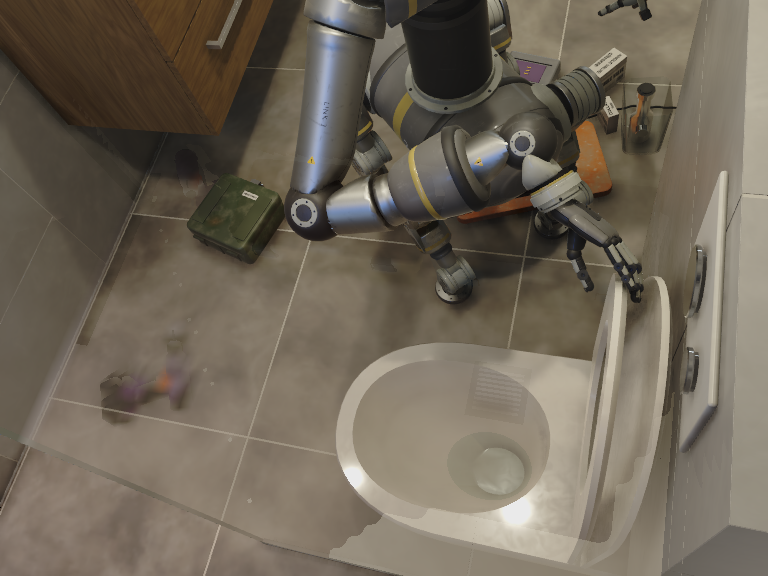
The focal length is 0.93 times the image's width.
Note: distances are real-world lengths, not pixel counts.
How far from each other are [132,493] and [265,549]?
0.388 metres

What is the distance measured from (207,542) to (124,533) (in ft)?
0.726

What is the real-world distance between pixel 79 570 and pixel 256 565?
1.478 feet

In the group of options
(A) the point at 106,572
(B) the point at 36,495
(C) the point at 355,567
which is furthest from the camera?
(B) the point at 36,495

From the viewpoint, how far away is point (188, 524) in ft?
5.735

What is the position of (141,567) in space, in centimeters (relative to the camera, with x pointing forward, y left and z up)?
(172.3, 57.8, -66.6)

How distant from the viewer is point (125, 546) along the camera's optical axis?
175.4 cm

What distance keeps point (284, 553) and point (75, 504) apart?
576 mm

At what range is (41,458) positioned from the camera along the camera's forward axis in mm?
1907

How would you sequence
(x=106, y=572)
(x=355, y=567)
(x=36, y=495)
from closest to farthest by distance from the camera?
(x=355, y=567) → (x=106, y=572) → (x=36, y=495)

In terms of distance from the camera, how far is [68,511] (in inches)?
71.84

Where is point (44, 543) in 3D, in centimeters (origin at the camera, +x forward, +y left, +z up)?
(179.9, 84.4, -63.5)

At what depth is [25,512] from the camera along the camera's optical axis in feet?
6.059

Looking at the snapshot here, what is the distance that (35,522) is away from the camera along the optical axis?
6.000 feet

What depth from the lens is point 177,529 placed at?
174.8 centimetres

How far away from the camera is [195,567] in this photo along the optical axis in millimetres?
1698

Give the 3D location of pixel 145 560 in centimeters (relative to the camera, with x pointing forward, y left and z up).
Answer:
(172.9, 57.0, -65.1)

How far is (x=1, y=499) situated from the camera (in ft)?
6.140

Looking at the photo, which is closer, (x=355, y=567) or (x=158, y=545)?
(x=355, y=567)

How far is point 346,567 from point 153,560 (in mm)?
475

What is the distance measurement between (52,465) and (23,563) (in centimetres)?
24.2

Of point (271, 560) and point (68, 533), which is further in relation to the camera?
point (68, 533)
